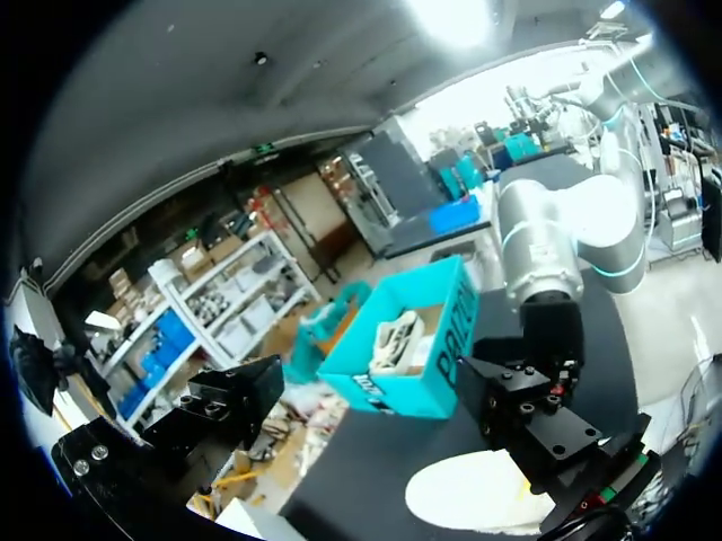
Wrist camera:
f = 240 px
The distance from the camera to the point at (211, 389) is 0.06 m.
The distance from the camera to the point at (456, 149) is 1.59 m.
The distance from the camera to the point at (430, 254) is 1.48 m.
The distance from the camera to the point at (526, 316) is 0.18 m.
The distance from the camera to the point at (191, 300) is 1.72 m.
The distance from the camera to the point at (385, 133) is 1.56 m.
The point at (292, 446) has a depth from the camera of 1.33 m.
